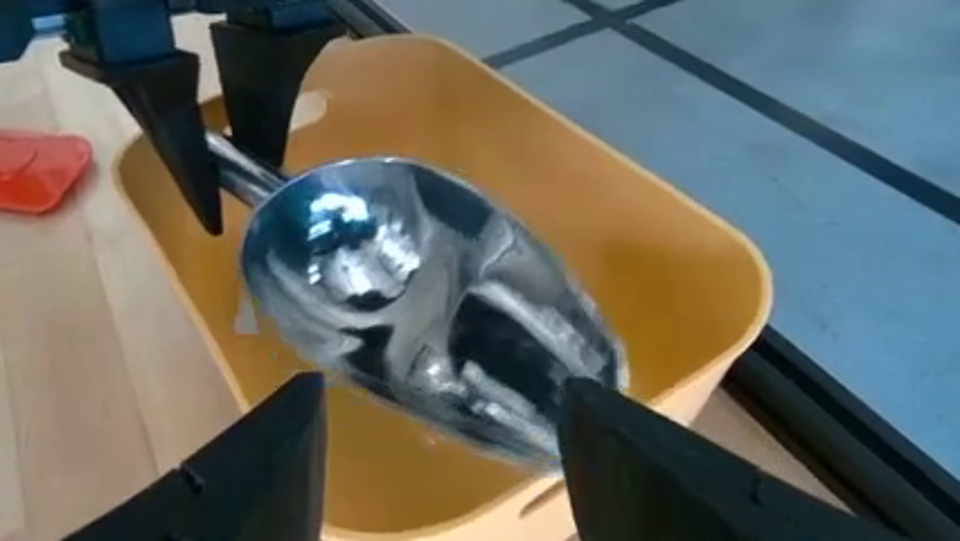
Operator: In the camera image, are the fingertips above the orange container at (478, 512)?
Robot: yes
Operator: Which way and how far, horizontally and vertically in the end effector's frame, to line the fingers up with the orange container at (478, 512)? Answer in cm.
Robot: 1.2 cm to the right, 5.0 cm down
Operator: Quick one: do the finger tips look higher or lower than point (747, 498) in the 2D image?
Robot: higher
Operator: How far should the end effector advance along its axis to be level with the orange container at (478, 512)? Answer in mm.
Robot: approx. 41 mm
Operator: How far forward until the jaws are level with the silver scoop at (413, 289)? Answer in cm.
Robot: approx. 6.5 cm
